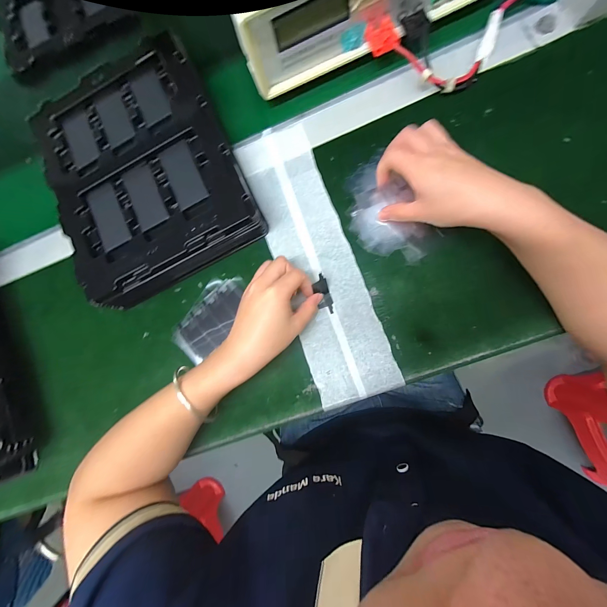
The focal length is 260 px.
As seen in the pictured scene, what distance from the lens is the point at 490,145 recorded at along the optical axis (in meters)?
0.296

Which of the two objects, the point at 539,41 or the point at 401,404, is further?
the point at 401,404

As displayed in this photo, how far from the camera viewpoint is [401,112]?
0.309 m

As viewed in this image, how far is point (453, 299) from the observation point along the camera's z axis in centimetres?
28.1

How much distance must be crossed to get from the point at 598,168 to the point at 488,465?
12.34 inches

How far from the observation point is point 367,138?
1.036ft

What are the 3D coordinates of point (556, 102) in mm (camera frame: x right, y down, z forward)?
(269, -214, 276)

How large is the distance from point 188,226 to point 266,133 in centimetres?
16.5

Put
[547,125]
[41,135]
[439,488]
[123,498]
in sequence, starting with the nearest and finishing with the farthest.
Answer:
1. [439,488]
2. [123,498]
3. [547,125]
4. [41,135]

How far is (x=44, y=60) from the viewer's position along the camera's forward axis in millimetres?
385

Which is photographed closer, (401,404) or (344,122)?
(344,122)

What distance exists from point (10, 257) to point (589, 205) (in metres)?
0.743

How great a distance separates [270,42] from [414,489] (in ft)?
1.482

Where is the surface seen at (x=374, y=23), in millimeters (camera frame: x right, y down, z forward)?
(78, -309, 287)

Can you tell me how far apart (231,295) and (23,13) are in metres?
0.555

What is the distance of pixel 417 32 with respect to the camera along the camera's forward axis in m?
0.280

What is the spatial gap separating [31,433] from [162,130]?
1.326 ft

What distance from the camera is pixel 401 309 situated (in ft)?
0.947

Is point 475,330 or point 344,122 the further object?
point 344,122

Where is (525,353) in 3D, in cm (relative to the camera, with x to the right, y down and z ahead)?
(73.3, 16.5, 85.8)

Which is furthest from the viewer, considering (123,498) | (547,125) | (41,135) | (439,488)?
(41,135)

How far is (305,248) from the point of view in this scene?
311mm

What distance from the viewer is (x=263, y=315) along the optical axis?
0.246 meters
